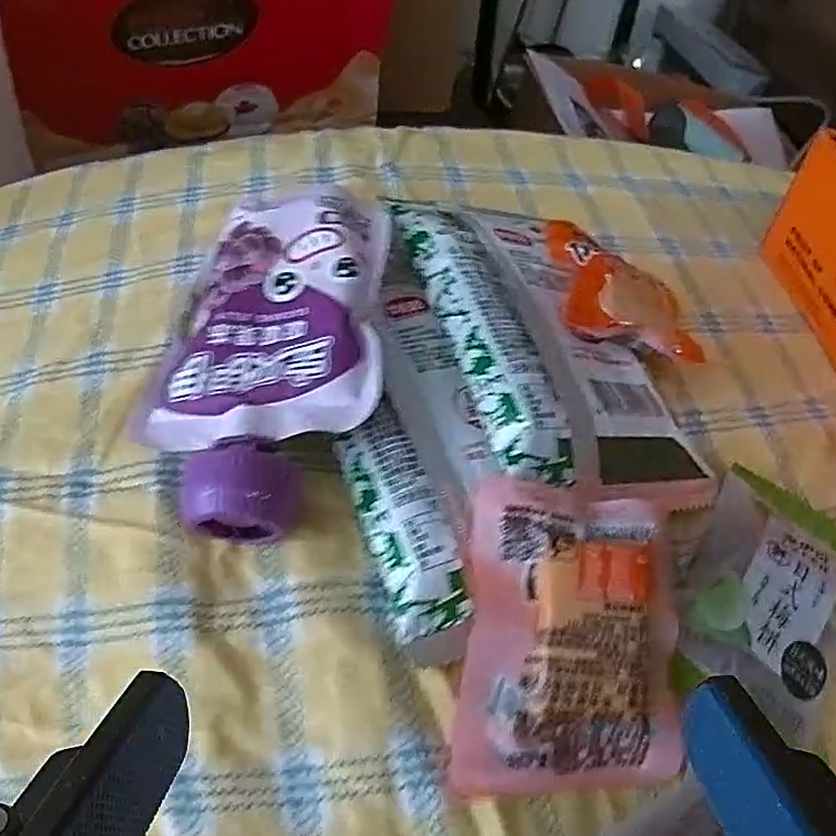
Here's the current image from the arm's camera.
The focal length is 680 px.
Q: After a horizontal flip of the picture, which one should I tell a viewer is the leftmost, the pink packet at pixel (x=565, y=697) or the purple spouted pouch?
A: the pink packet
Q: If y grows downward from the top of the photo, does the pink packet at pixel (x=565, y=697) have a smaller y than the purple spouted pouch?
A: no
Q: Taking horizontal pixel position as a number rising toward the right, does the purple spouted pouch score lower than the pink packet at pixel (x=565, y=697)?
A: yes
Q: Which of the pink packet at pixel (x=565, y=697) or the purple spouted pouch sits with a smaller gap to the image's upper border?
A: the purple spouted pouch
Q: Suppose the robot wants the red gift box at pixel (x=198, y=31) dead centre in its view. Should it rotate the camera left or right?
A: left
